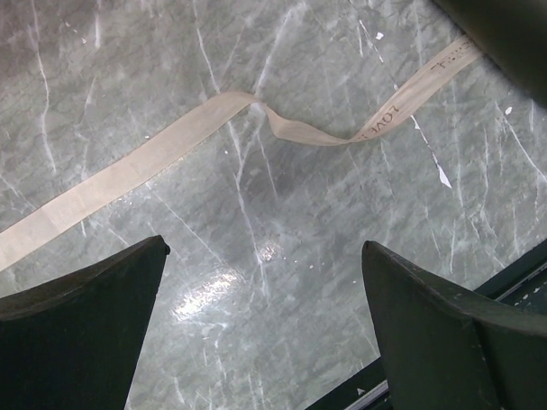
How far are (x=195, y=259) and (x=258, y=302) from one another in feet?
0.225

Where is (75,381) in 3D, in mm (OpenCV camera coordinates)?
(-48, 43, 85)

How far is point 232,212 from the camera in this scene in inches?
11.92

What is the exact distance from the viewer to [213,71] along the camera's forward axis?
286mm

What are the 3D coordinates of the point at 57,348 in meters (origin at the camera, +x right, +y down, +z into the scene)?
(-0.048, 0.032, 0.078)

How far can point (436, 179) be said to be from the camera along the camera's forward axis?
1.062ft

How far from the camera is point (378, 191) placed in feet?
1.043

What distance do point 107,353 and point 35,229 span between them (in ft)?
0.763

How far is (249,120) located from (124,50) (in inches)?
4.35

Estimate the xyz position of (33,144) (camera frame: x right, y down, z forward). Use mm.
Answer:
(-188, -47, 275)

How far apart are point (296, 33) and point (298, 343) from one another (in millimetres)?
273

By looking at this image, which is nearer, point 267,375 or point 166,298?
point 166,298

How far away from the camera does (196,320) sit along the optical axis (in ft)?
1.020

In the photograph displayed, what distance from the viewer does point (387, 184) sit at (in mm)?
318

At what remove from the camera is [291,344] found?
0.326 metres

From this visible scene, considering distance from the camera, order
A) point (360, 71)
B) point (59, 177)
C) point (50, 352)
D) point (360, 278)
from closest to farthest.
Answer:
point (50, 352), point (59, 177), point (360, 71), point (360, 278)

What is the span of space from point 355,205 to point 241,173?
105mm

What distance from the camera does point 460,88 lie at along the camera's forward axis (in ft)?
1.035

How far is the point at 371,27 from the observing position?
29.8 cm

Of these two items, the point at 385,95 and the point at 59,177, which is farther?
the point at 385,95

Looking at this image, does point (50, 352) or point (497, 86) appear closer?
point (50, 352)

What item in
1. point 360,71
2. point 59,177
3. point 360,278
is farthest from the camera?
point 360,278

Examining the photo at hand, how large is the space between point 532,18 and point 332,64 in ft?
0.473
